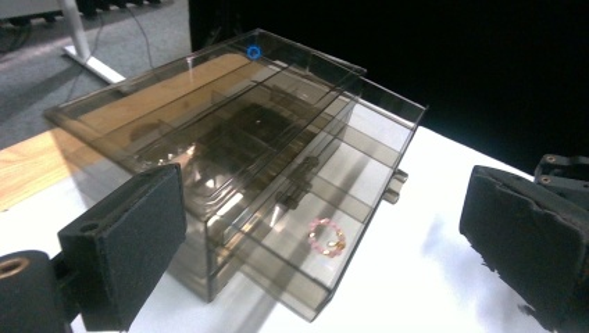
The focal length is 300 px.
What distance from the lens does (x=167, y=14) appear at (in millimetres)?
2073

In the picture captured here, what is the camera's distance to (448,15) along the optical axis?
0.490 m

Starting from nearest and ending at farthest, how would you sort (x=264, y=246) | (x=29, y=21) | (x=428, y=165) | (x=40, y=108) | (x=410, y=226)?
(x=264, y=246)
(x=410, y=226)
(x=428, y=165)
(x=40, y=108)
(x=29, y=21)

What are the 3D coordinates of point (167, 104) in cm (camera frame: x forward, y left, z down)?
(26.4, 11.2, -5.5)

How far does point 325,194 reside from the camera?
314 mm

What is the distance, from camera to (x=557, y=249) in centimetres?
6.2

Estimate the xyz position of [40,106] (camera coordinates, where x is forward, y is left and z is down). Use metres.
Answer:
(1.234, 1.047, -0.251)

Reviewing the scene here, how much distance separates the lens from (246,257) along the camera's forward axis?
161 millimetres

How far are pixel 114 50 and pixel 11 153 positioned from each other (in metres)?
1.617

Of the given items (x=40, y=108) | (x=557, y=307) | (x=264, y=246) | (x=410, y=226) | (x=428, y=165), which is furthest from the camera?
(x=40, y=108)

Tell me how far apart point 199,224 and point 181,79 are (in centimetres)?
16.1

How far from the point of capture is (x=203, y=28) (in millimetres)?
1303

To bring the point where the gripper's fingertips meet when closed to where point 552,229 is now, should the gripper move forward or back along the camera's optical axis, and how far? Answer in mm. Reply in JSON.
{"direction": "back", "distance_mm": 50}

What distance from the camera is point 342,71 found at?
30.2 centimetres

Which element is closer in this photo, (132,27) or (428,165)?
(428,165)

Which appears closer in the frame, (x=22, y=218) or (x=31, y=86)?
(x=22, y=218)

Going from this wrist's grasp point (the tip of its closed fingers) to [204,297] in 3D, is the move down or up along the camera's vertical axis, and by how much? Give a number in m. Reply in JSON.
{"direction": "down", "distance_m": 0.086}

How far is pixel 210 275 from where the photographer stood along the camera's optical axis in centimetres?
19.5

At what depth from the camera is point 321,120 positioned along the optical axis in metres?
0.242

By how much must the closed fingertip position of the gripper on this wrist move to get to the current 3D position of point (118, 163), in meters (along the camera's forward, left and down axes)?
(0.054, 0.108, -0.010)

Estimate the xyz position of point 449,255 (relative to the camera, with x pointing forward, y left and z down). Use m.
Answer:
(0.288, -0.149, 0.086)

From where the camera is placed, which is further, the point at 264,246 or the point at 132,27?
the point at 132,27

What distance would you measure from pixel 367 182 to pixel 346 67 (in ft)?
0.416

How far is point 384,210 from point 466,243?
87 mm

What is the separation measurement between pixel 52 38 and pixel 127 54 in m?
0.391

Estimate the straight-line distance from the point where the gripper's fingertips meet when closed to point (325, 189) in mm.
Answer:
208

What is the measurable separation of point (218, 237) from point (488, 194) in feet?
0.427
